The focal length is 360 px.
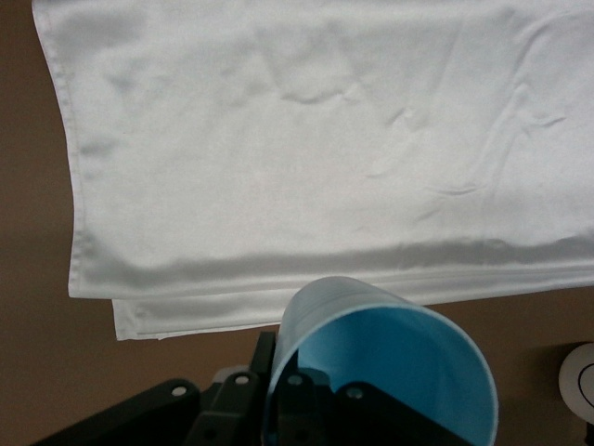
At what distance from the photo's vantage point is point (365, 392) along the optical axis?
0.358 feet

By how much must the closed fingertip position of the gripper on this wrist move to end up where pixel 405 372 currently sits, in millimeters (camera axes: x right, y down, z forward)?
(62, 9, 11)

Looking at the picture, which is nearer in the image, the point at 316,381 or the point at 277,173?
the point at 316,381

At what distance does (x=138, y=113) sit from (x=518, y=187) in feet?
1.342

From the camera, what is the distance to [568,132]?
0.385 metres

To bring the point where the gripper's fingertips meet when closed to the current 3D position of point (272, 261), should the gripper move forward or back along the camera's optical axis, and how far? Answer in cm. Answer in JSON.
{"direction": "forward", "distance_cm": 21.6}

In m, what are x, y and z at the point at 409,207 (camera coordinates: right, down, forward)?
(0.117, -0.021, 0.384)

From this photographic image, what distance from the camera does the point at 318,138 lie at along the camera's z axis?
37.7cm

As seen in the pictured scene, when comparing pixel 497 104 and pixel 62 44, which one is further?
pixel 497 104

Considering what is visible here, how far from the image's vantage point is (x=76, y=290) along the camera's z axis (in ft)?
1.189

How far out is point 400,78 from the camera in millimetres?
374

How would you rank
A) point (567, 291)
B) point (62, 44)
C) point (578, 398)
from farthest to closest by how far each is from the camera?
point (567, 291) → point (578, 398) → point (62, 44)

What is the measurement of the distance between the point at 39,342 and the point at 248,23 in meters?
0.402

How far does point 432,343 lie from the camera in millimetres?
162

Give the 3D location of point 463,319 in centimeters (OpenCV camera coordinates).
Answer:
(18.3, 10.3, 40.1)

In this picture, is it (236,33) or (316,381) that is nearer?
(316,381)

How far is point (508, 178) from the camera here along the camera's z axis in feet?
1.268

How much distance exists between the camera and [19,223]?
14.73 inches

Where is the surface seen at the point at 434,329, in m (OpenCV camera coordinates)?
(0.059, 0.045, 0.156)

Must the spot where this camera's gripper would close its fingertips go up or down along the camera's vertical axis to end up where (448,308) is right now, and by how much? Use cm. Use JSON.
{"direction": "down", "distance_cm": 2.9}

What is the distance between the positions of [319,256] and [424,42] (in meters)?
0.249

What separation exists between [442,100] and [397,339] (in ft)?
0.945

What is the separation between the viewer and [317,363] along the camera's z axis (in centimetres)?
20.0

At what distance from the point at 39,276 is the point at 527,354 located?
1.790 ft

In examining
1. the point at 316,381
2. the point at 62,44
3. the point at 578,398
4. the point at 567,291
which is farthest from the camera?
the point at 567,291

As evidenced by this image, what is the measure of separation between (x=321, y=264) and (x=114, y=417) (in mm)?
295

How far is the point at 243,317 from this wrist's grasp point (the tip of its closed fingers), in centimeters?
22.7
